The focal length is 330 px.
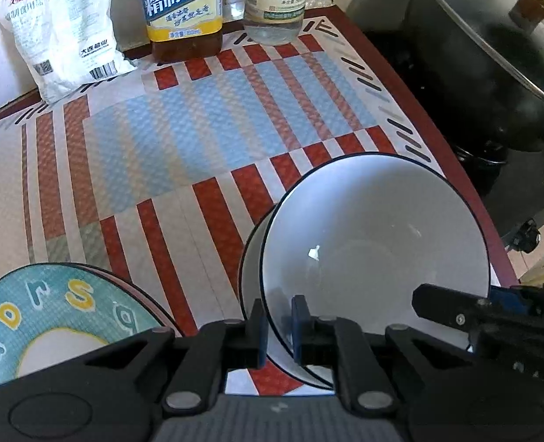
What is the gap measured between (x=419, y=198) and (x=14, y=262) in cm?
31.1

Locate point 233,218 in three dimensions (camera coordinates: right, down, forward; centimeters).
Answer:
(-3.0, -0.2, 24.9)

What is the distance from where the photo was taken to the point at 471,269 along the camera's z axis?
5.76 inches

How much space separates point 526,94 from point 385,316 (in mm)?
246

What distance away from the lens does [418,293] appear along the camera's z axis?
16.0cm

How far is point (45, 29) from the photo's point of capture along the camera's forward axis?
0.675 ft

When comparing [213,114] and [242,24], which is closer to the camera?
[213,114]

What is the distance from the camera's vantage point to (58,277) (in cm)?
17.7

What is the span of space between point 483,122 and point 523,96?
0.207 ft

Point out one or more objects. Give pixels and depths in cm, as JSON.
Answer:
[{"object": "white bag", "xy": [63, 33], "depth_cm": 21.8}, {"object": "black lidded pot", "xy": [492, 64], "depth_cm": 21.9}]

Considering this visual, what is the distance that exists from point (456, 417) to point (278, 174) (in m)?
0.233

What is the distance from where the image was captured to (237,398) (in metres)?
0.060

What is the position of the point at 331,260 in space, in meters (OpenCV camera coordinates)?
(0.031, 0.021, 0.167)

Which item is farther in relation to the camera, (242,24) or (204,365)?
(242,24)

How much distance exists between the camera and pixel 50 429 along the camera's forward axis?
0.042 m

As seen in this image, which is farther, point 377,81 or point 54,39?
point 377,81

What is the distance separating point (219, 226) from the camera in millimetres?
246

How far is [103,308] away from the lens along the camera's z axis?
0.181 metres
